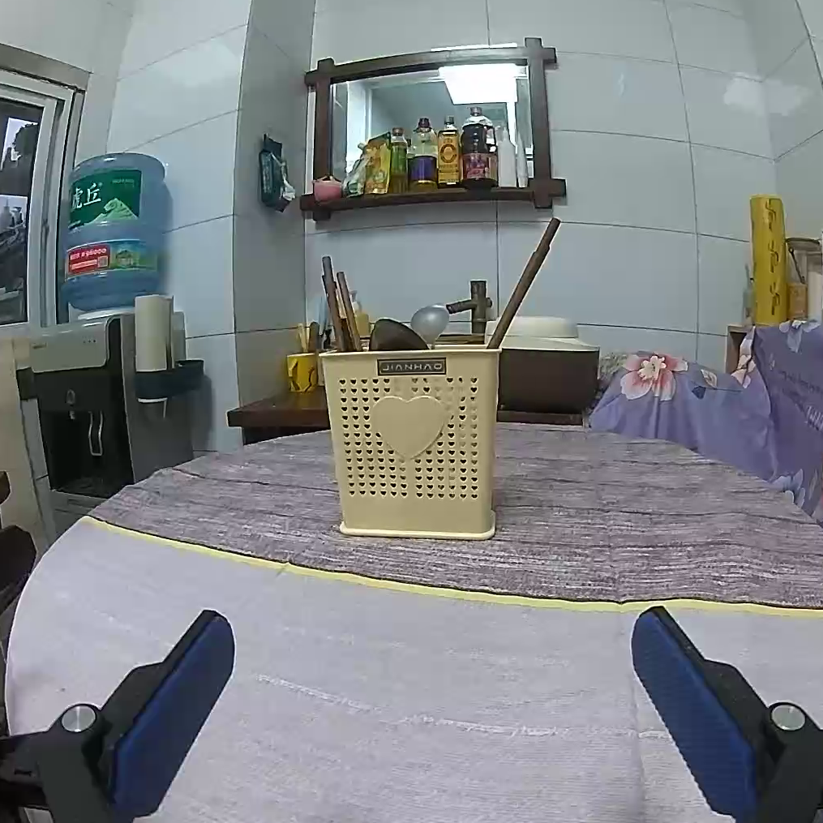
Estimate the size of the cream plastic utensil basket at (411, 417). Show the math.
True span ≈ 15.6 cm
Opposite edges: (410, 351), (410, 536)
Span in pixels = 536 - 351 = 185 px
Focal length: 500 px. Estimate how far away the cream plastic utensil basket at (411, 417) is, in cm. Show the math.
Depth = focal length × true span / span in pixels = 500 × 15.6 / 185 = 42.2 cm
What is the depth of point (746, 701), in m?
0.069
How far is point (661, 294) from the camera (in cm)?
128.4
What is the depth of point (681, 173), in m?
1.155
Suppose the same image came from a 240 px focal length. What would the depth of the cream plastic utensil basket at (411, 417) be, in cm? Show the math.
Depth = focal length × true span / span in pixels = 240 × 15.6 / 185 = 20.2 cm
